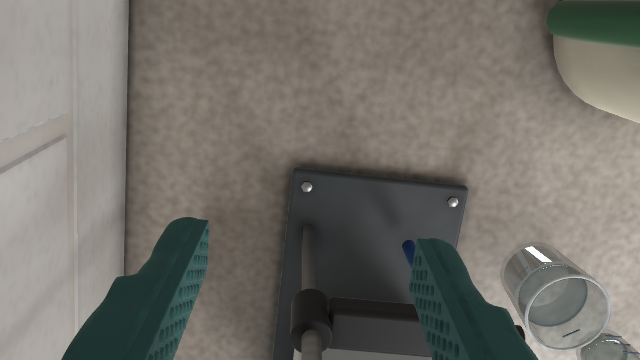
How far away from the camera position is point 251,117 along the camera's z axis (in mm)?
495

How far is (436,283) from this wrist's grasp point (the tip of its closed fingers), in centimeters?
4.2

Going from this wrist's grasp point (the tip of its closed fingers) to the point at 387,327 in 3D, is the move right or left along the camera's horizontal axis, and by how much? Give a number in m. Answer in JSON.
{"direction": "right", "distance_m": 0.045}

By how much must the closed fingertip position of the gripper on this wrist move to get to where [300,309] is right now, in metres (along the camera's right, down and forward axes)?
(-0.010, 0.060, 0.192)

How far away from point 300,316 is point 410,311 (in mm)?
71

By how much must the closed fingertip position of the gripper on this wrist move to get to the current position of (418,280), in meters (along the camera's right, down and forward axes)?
(0.030, 0.006, -0.008)

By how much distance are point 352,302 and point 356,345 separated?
27mm

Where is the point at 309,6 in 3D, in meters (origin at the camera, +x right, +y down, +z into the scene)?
(-0.009, -0.144, 0.469)

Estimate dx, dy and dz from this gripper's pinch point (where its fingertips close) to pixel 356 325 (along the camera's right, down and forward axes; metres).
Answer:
(0.026, 0.070, 0.191)

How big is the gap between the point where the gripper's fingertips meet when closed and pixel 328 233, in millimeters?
352

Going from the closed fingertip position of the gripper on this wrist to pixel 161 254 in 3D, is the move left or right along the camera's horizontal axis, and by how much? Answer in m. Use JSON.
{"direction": "left", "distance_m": 0.036}

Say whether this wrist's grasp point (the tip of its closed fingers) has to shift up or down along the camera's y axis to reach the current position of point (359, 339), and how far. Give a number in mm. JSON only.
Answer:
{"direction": "down", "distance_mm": 80}

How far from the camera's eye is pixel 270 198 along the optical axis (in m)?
0.518

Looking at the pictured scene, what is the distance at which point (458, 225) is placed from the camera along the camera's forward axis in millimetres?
519

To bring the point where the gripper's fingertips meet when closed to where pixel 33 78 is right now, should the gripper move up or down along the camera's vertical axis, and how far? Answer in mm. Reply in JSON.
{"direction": "up", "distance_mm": 77}

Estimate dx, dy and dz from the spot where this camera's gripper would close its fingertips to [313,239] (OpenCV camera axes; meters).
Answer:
(-0.003, 0.029, 0.315)

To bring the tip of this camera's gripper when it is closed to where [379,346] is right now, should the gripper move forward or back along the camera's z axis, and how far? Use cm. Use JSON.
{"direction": "forward", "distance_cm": 19.7}

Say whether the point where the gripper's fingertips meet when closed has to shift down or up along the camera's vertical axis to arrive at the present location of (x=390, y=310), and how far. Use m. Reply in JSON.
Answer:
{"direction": "down", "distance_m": 0.062}

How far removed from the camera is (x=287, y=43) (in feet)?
1.566

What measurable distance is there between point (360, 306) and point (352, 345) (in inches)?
1.00
